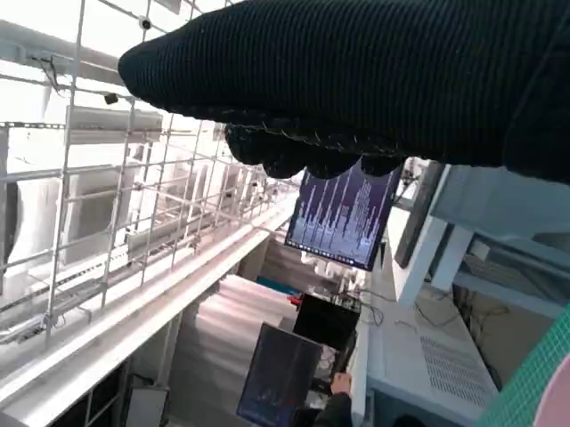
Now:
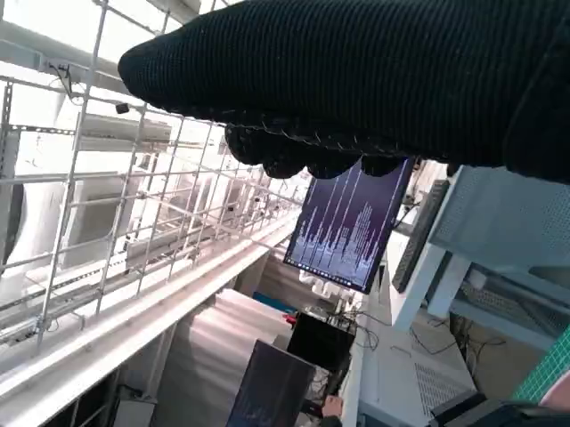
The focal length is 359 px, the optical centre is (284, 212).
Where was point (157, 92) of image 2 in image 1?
on the gripper
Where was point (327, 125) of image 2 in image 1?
on the gripper
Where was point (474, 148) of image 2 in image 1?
on the gripper
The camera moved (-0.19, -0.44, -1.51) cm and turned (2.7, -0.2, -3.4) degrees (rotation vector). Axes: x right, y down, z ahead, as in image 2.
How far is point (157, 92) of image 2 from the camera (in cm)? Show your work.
Same point in image 1: it moves with the camera, so can't triangulate
Depth by eye ≈ 7.7 cm
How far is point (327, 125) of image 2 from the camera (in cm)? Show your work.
Same point in image 1: it moves with the camera, so can't triangulate
Depth by eye ≈ 6.6 cm
